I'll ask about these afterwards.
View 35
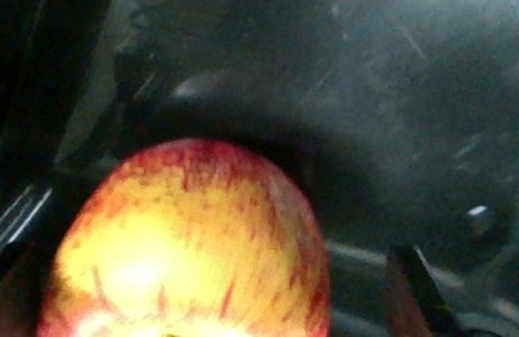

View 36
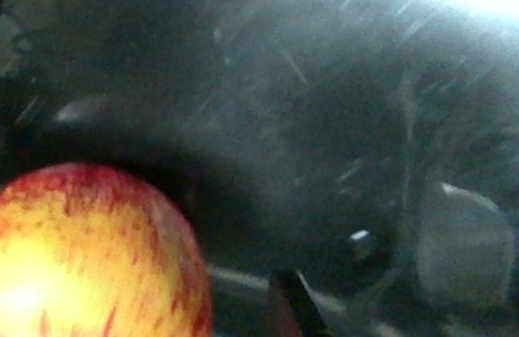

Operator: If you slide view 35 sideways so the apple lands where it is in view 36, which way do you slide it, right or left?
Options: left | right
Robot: left
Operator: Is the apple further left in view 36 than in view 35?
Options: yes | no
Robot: yes
